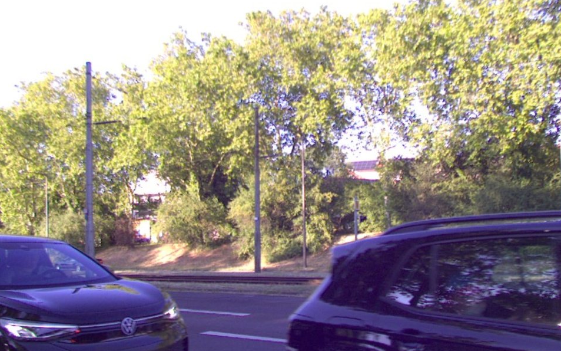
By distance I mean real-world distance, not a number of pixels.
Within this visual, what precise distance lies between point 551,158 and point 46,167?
167 feet

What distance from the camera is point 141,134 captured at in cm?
4823

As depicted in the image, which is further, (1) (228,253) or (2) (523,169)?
(1) (228,253)

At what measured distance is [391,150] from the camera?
4654 centimetres

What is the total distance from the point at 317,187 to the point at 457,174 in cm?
1255

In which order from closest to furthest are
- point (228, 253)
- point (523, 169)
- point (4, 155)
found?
point (523, 169)
point (228, 253)
point (4, 155)

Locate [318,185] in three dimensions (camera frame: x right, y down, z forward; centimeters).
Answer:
(357, 95, 5489)

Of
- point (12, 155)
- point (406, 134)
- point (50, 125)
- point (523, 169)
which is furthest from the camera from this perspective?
point (50, 125)

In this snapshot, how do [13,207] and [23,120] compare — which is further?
[13,207]

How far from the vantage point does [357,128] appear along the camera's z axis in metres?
46.6

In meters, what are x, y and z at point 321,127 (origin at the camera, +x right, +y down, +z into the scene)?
(3.01, -3.37, 43.64)

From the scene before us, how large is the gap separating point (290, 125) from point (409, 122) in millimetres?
9562

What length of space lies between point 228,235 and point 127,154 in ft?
34.5

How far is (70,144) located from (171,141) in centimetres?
988

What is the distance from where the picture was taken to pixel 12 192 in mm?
73442

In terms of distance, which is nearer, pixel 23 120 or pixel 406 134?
pixel 406 134

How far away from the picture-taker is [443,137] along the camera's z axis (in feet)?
151

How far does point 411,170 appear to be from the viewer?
43366mm

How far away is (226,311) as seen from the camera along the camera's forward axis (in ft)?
44.9

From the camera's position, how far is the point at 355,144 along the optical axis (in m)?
50.4

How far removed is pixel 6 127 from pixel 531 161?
50.9 m

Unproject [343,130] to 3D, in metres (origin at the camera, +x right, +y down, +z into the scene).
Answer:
(4.95, -3.37, 46.30)

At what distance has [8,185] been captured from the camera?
74.2m
